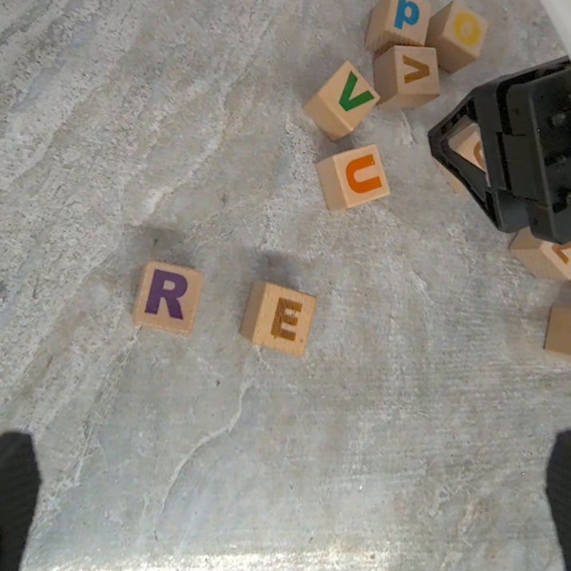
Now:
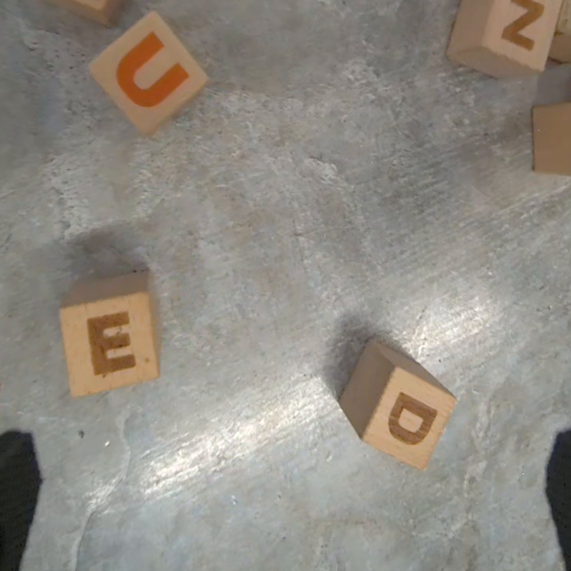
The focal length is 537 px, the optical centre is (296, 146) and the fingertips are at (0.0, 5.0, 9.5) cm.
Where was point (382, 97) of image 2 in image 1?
[465, 255]
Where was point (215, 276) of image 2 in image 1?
[334, 318]
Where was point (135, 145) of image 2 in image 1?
[320, 213]
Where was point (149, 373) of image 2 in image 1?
[298, 350]
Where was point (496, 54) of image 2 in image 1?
[545, 257]
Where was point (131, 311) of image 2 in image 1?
[304, 305]
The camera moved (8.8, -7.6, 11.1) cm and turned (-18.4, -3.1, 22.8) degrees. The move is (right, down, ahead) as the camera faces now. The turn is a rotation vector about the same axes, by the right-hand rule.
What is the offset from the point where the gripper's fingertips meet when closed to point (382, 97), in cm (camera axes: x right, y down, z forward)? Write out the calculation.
Same point in image 1: (465, 255)
Lens distortion: small
With the camera's turn undone = (465, 255) rotated by (18.4, 3.1, -22.8) degrees = (494, 4)
Disparity in x = 494 - 382 = 112 px
Pixels from centre = 494 - 296 = 198 px
Depth = (focal length × move right - pixels from centre × move ahead) / disparity = (537 × 8.8 - 198 × 11.1) / 112 = (4725.6 - 2197.8) / 112 = 2527.8 / 112 = 22.6 cm
Right of the camera = (x - centre x) × depth / focal length = (382 - 296) × 22.6 / 537 = 3.6 cm
Down from the camera = (y - centre y) × depth / focal length = (97 - 146) × 22.6 / 537 = -2.1 cm
Offset = (right, down, depth) - fingertips = (3.6, -2.1, 22.6) - (0.0, 5.0, 9.5) = (3.6, -7.1, 13.1) cm
Between the fingers? no
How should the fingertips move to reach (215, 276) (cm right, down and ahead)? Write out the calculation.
Same point in image 1: (334, 318)
Lens distortion: small
With the camera's turn undone = (334, 318) rotated by (18.4, 3.1, -22.8) degrees = (389, 112)
Disparity in x = 389 - 215 = 174 px
Pixels from centre = 389 - 296 = 93 px
Depth = (focal length × move right - pixels from centre × move ahead) / disparity = (537 × 8.8 - 93 × 11.1) / 174 = (4725.6 - 1032.3) / 174 = 3693.3 / 174 = 21.2 cm
Right of the camera ≈ -3.2 cm
Down from the camera ≈ 4.8 cm
Offset = (right, down, depth) - fingertips = (-3.2, 4.8, 21.2) - (0.0, 5.0, 9.5) = (-3.2, -0.2, 11.7) cm
Between the fingers? no
